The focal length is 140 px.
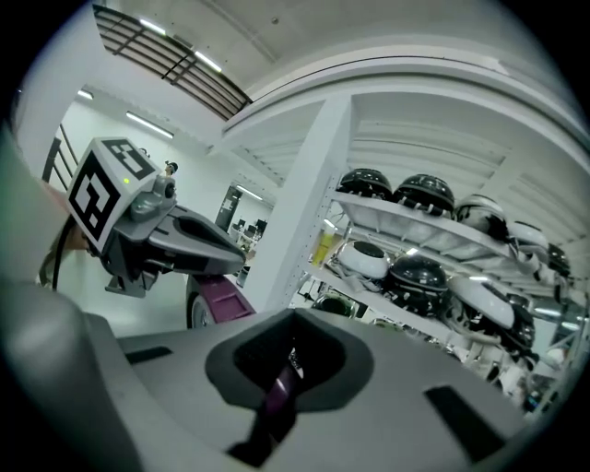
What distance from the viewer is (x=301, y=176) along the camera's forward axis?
743 mm

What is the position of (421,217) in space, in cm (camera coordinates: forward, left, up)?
(47.3, -54.5, 8.8)

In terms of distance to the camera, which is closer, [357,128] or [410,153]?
[357,128]

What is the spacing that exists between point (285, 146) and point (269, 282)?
2290 millimetres

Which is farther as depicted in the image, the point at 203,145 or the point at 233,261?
the point at 203,145

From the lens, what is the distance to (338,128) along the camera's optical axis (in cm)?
69.8

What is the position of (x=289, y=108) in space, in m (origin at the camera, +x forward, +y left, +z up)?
(1.073, 0.058, 1.267)

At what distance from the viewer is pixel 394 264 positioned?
0.635m

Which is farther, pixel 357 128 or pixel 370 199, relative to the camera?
pixel 357 128

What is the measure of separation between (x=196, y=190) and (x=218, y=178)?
728 millimetres

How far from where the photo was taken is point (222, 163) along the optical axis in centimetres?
350.2

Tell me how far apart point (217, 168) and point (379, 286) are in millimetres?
4473

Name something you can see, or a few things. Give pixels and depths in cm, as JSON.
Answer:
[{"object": "purple lid", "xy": [218, 298], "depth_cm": 11.9}]

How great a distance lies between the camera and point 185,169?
2.853 meters

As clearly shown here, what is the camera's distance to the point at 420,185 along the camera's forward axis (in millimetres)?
460

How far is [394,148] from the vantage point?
49.09 inches

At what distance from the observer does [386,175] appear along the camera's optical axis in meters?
1.784

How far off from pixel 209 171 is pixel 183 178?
0.728 m
